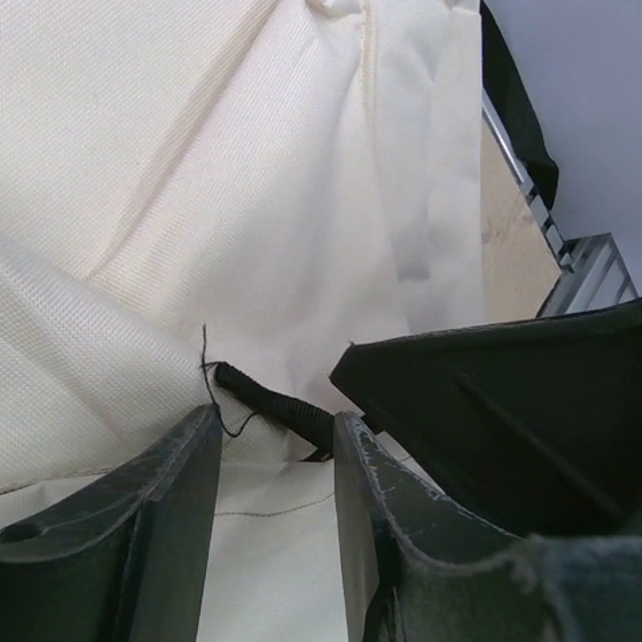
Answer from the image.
**Question:** What's the straight-line gap from fingertip to the black strap @ 504,87, in m?
**Answer:** 0.373 meters

